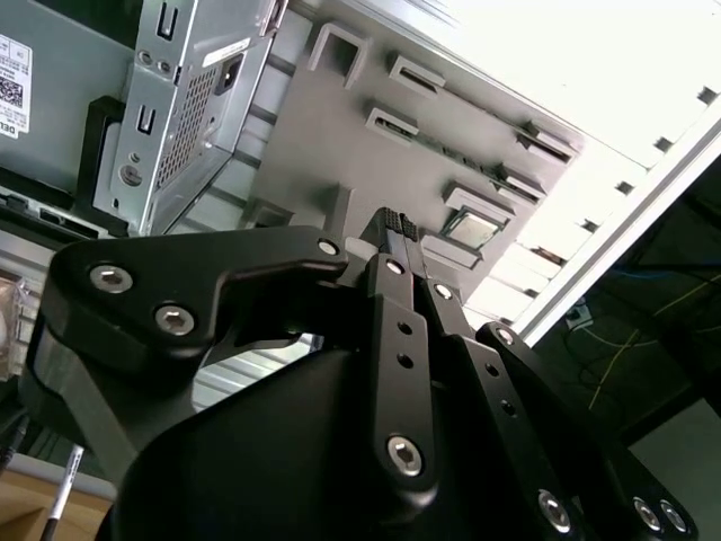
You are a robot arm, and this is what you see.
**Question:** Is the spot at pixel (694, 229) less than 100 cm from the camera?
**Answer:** No

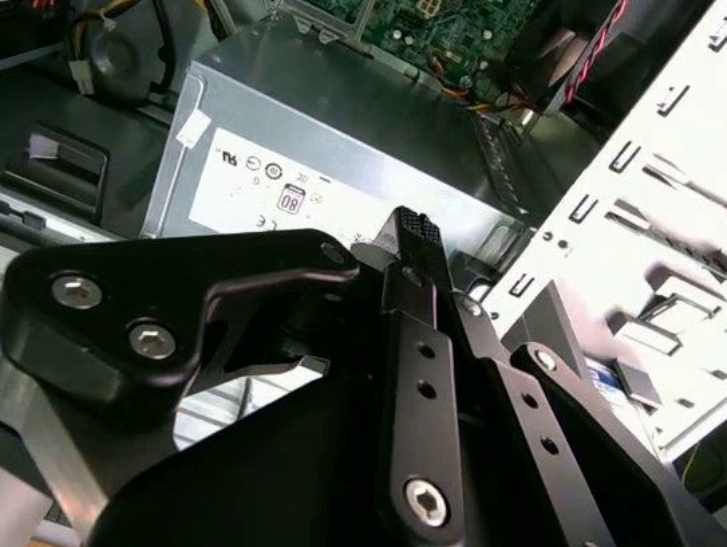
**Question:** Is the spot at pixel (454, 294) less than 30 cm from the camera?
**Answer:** Yes

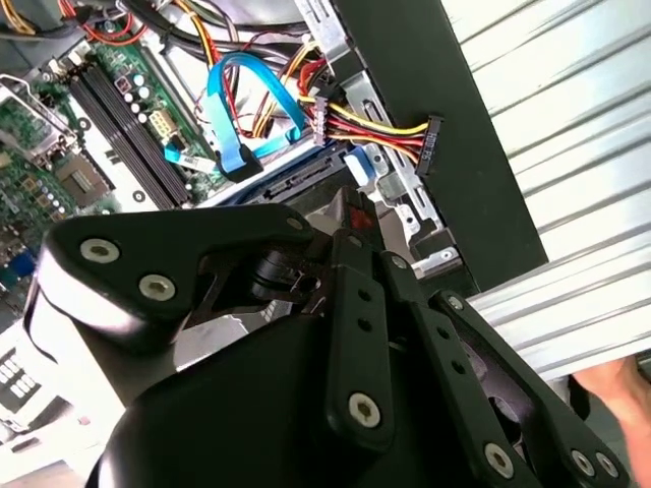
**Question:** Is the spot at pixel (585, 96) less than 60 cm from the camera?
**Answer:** Yes

